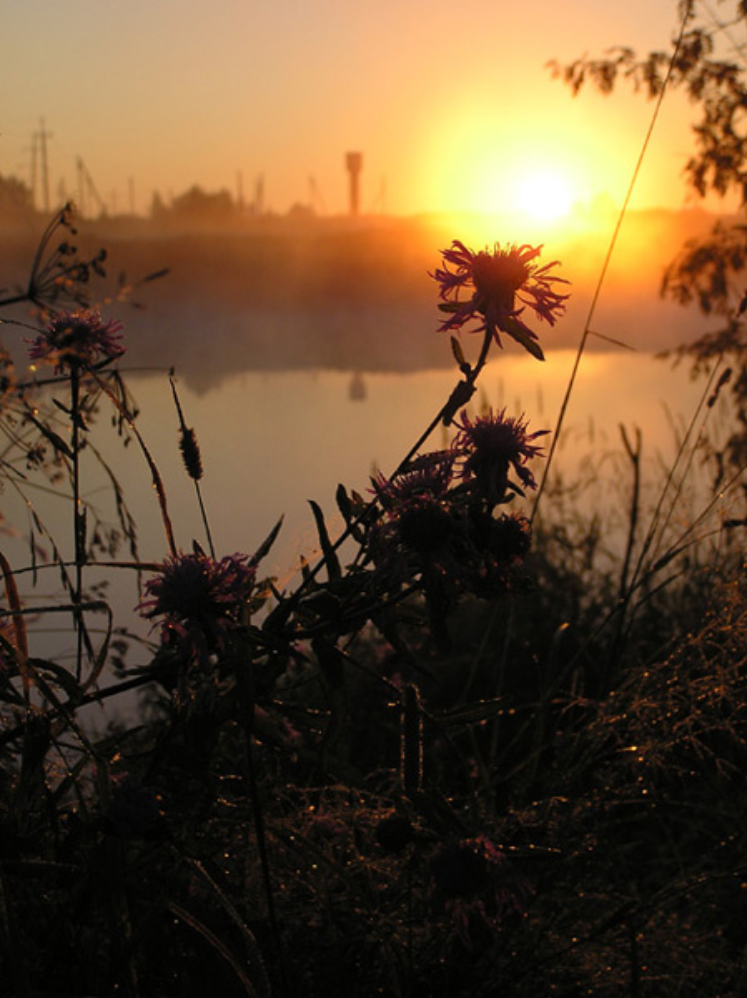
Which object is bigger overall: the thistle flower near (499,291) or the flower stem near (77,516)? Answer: the flower stem
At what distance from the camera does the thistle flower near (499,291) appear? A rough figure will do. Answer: approximately 679 mm
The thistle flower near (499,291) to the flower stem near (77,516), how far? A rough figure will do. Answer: approximately 192 mm
